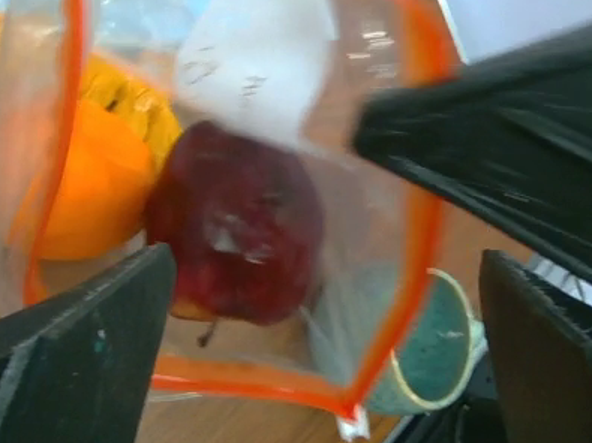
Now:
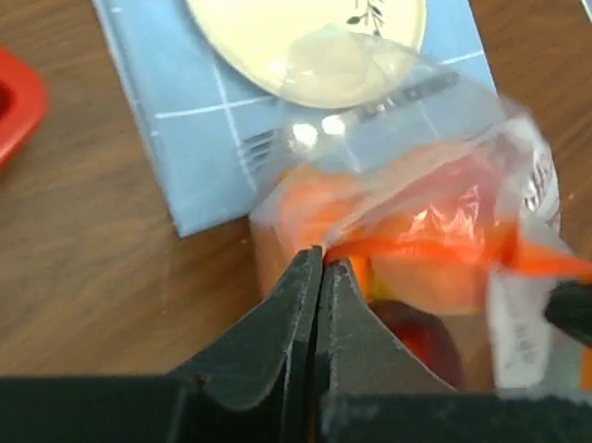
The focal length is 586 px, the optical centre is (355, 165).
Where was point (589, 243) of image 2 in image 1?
hidden
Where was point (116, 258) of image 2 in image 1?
out of view
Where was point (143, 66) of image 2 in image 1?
out of view
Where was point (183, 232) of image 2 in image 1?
out of view
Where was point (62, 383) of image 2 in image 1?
on the gripper
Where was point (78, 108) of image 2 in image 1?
out of view
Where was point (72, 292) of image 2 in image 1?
out of view
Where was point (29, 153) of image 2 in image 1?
out of view
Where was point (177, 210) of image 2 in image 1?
out of view
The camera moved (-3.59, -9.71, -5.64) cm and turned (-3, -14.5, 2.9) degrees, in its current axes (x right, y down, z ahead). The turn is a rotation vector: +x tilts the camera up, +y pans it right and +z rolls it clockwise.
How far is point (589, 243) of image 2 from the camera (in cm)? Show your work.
Same point in image 1: hidden, so can't triangulate
Depth ≈ 57.6 cm
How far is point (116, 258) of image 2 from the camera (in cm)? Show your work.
Same point in image 1: out of view, so can't triangulate
Depth ≈ 35.2 cm
